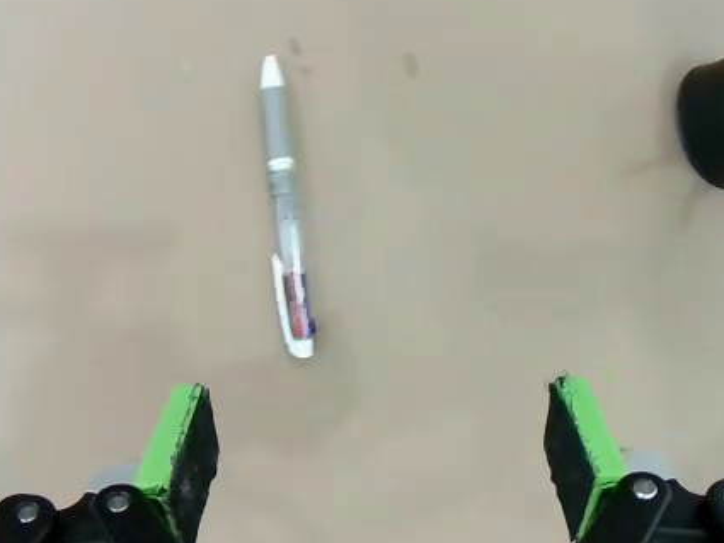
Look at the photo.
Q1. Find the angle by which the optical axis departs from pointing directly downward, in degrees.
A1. About 12°

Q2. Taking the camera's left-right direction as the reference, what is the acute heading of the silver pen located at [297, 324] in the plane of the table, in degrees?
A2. About 83°

